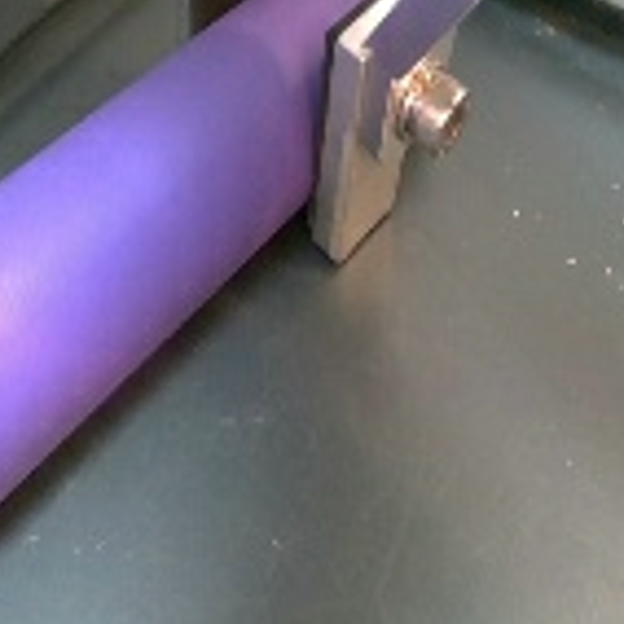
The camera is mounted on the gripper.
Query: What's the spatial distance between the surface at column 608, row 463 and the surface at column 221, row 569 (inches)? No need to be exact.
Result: 3 in
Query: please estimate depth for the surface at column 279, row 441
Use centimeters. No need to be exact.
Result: 12 cm
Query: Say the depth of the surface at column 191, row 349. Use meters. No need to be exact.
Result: 0.13 m
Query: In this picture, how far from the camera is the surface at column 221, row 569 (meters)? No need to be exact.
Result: 0.11 m
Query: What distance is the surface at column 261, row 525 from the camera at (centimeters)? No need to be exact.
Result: 11 cm
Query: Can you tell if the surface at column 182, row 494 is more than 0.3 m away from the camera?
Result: no
